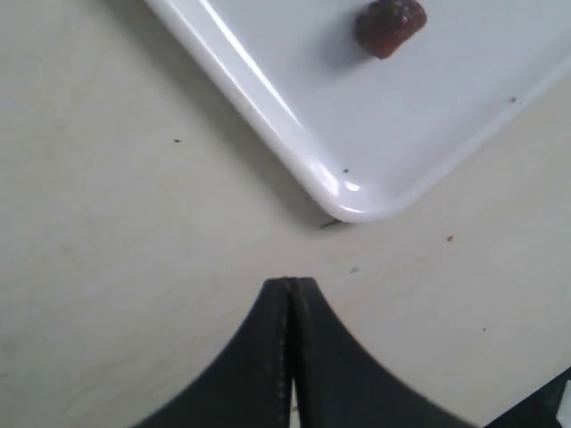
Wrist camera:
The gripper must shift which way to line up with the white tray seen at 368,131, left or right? My answer: right.
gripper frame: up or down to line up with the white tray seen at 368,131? It's up.
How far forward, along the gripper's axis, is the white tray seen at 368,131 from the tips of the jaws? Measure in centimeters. Looks like 9.6 centimeters.
